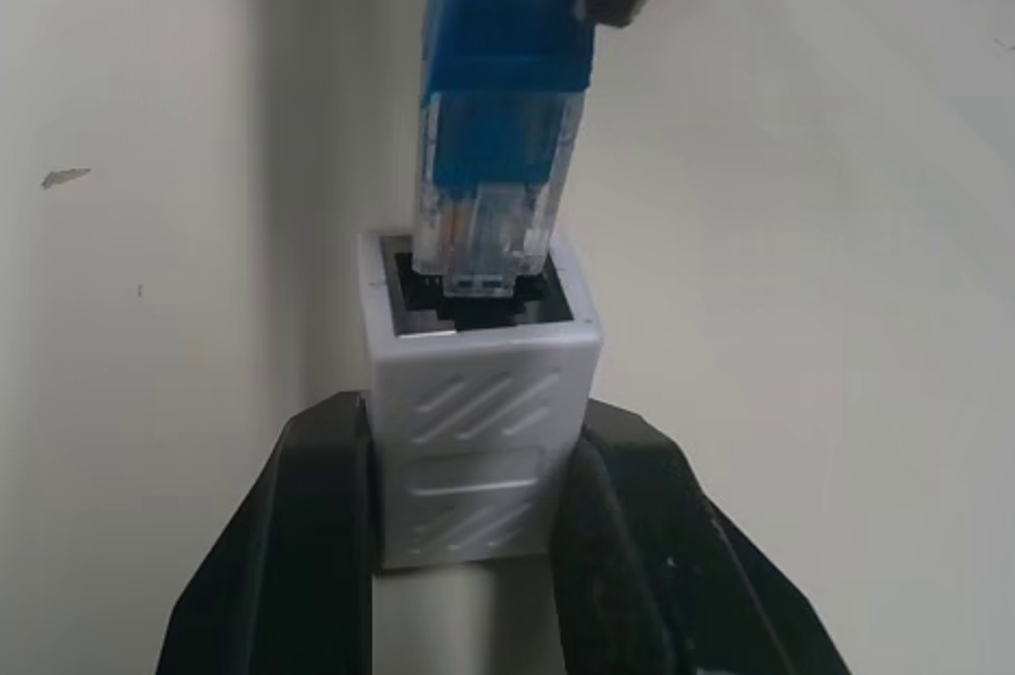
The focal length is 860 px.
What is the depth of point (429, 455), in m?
0.082
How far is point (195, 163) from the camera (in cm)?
12.3
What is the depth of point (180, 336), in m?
0.109
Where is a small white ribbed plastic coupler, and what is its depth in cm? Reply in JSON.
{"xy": [477, 427], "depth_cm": 8.0}
